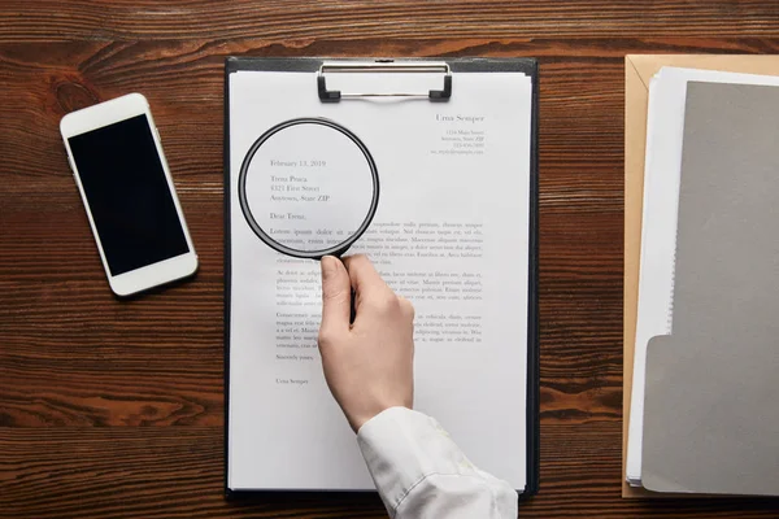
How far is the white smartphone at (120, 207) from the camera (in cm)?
75.2
